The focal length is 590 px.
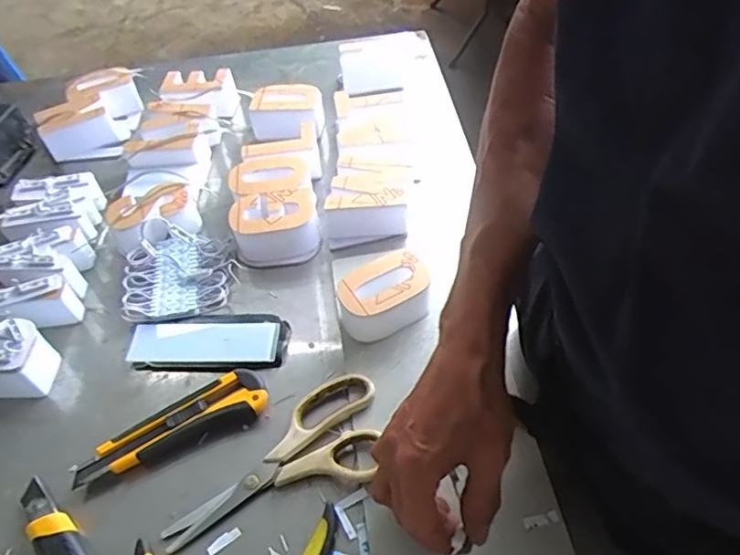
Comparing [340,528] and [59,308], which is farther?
[59,308]

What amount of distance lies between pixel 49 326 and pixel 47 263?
60 mm

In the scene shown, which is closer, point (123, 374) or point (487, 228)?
point (487, 228)

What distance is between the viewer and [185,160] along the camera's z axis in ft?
2.183

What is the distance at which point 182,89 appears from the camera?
2.422ft

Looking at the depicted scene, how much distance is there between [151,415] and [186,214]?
0.761ft

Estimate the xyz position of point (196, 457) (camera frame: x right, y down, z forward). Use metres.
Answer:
(-0.140, 0.146, 0.475)

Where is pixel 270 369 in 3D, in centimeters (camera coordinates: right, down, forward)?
(-8.7, 8.1, 51.5)

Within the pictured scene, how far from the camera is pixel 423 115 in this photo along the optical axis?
717 mm

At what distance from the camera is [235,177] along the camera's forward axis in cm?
62.2

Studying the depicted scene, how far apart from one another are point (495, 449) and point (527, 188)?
6.43 inches

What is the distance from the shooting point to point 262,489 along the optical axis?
17.54 inches

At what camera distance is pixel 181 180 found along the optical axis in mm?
660

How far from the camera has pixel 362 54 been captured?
0.784m

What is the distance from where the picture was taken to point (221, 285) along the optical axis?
571mm

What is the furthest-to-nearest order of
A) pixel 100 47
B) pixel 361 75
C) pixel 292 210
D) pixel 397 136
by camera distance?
pixel 100 47
pixel 361 75
pixel 397 136
pixel 292 210

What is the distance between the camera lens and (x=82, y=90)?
740mm

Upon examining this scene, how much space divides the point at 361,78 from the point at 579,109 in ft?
1.644

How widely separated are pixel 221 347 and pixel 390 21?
7.555 feet

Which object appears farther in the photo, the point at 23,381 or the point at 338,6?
the point at 338,6

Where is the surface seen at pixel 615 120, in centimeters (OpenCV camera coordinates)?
(12.4, -8.0, 29.6)

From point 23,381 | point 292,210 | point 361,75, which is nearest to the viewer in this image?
point 23,381

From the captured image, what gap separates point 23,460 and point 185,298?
186mm
